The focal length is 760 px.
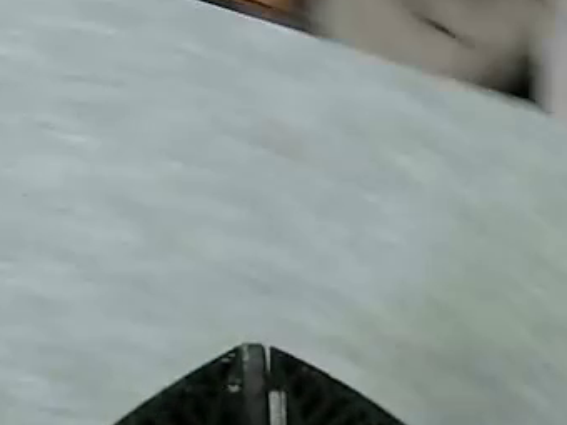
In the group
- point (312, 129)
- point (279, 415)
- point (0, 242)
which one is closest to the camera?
point (279, 415)

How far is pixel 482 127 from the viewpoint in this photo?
16.29 inches

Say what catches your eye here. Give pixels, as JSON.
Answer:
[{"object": "blurred pale upright post", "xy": [562, 49]}]

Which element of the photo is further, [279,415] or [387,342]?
[387,342]

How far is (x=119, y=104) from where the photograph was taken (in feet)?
1.232

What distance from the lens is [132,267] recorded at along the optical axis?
33.9cm

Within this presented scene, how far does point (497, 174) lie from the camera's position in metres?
0.402

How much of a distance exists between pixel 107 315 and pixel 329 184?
12.6cm

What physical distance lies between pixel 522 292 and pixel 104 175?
211 millimetres

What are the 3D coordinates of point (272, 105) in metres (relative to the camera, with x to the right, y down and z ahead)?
(-0.006, -0.055, 0.393)

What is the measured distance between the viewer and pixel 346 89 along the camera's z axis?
408 mm

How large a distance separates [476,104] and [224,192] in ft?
0.504

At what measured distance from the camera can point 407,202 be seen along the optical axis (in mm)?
383

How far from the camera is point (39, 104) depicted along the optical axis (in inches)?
14.45

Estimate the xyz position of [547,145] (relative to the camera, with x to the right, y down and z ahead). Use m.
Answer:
(0.145, -0.037, 0.418)

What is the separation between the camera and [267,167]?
0.376 meters

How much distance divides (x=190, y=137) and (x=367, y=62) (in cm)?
11.1

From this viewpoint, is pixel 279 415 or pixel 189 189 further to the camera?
pixel 189 189
